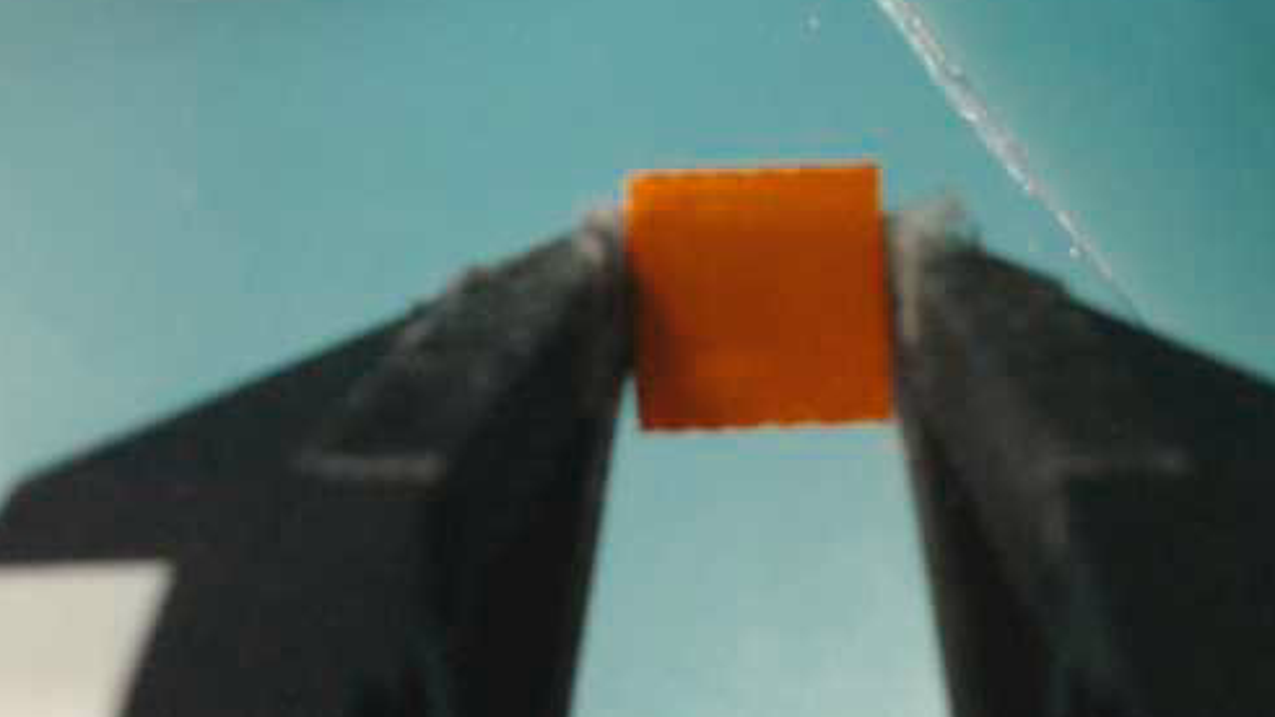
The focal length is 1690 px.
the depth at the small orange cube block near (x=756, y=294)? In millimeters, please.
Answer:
153
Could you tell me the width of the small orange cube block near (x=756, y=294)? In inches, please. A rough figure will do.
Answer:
1
